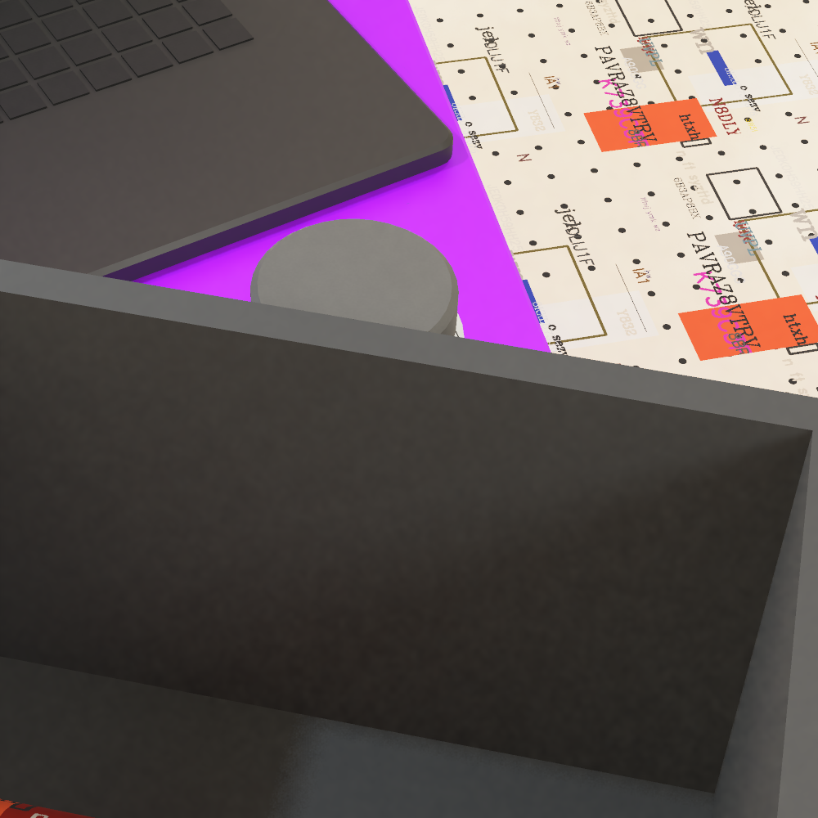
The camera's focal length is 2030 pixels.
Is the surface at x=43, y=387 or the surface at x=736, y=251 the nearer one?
surface at x=43, y=387
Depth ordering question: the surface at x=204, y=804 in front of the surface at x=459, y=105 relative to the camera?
yes
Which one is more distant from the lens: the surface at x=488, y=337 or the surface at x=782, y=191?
surface at x=782, y=191
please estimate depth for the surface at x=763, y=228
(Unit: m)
1.74
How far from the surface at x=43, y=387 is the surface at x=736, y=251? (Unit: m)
1.24
